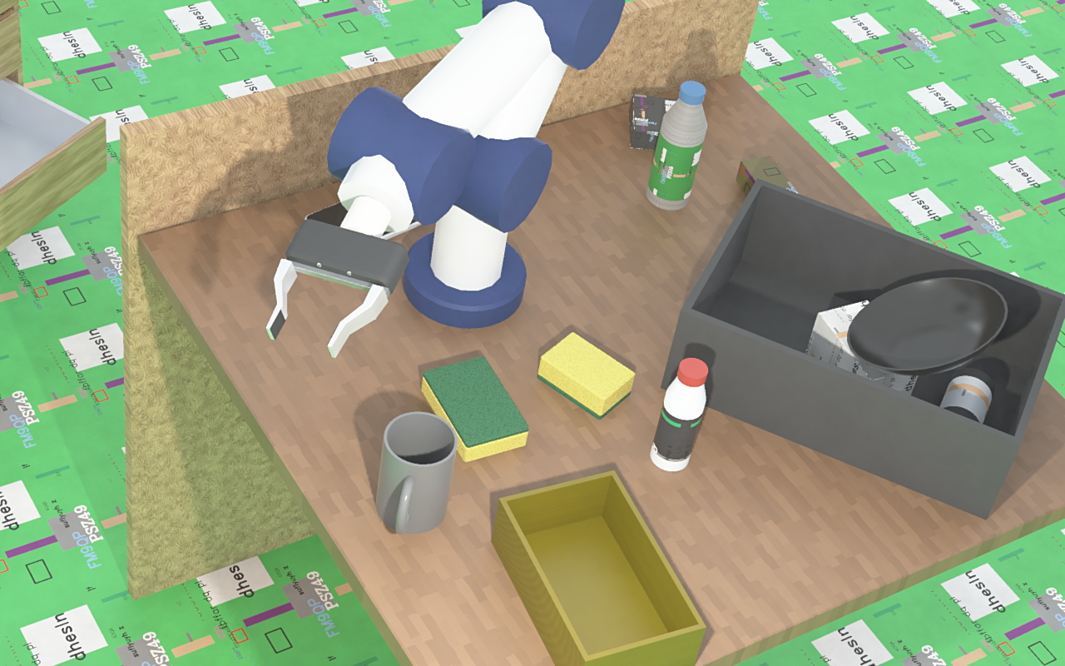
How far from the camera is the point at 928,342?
6.937ft

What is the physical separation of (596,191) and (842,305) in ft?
1.097

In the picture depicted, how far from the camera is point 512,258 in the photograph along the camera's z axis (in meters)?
2.216

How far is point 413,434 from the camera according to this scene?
6.401 feet

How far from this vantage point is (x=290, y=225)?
2.258 meters

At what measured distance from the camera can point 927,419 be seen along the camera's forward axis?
2018 mm

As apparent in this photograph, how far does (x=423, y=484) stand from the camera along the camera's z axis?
1898 mm

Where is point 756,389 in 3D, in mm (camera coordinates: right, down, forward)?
(243, 61, 2090)

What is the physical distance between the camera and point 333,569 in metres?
2.768

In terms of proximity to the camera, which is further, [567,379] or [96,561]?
[96,561]

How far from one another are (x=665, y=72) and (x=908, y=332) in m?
0.568

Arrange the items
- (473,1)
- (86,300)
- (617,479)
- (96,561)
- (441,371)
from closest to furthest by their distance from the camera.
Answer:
1. (617,479)
2. (441,371)
3. (96,561)
4. (86,300)
5. (473,1)

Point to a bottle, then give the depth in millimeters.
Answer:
(678, 149), 2304 millimeters

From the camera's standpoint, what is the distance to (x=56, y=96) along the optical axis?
3.439m

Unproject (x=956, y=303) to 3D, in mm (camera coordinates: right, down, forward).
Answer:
(471, -33, 2140)

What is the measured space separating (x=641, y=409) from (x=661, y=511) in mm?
146

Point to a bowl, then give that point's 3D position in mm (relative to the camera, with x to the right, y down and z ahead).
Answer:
(928, 325), at (439, -8, 2141)

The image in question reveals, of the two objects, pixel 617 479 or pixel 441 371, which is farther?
pixel 441 371

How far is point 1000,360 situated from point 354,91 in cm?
81.7
